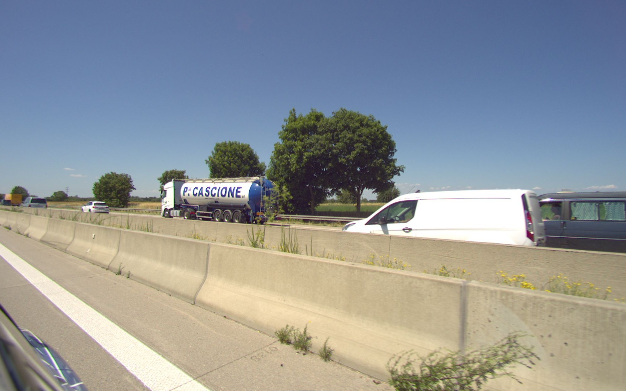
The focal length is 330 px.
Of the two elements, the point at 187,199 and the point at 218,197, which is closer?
the point at 218,197

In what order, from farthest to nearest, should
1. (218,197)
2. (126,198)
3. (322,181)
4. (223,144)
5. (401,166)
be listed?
(126,198)
(223,144)
(322,181)
(401,166)
(218,197)

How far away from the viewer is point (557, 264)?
12.6ft

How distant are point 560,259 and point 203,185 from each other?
2770 centimetres

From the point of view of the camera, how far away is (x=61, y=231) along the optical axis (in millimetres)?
10232

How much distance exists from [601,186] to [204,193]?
86.8 feet

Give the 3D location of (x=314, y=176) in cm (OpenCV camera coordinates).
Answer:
(67, -183, 3379)

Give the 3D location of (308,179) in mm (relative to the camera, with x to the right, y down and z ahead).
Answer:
(20, -1511, 33270)

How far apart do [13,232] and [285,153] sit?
21.6m

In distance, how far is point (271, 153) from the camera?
34.0 m

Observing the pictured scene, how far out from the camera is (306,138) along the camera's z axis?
31.3 m

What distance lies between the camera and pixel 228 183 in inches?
1039

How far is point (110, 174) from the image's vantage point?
3009 inches

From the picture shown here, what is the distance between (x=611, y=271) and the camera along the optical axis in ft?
11.4

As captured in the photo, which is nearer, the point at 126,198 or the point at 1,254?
the point at 1,254

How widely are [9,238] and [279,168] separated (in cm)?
2626

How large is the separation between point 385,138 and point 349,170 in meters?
4.48

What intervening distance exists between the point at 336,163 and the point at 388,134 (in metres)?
5.31

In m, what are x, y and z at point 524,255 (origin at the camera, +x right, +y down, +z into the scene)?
(2.71, 0.74, 4.06)

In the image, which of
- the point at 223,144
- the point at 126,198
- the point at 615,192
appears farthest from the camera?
the point at 126,198

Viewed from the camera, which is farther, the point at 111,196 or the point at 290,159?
the point at 111,196

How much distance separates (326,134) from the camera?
30.4 metres

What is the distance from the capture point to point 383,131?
29936mm
